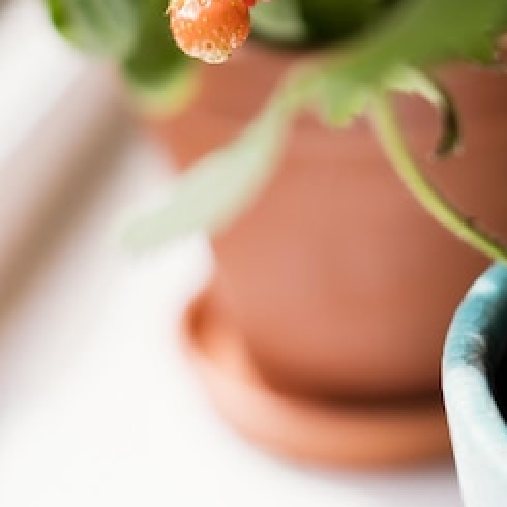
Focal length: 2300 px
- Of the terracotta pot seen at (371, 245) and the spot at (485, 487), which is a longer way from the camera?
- The terracotta pot seen at (371, 245)
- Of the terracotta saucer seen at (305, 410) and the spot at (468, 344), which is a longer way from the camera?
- The terracotta saucer seen at (305, 410)
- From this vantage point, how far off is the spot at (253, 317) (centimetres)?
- 76.3 centimeters
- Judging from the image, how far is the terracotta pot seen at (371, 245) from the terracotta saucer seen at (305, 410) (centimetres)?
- 7.2 centimeters
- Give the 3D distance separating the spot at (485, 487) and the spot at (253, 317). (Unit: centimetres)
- 27.2 centimeters
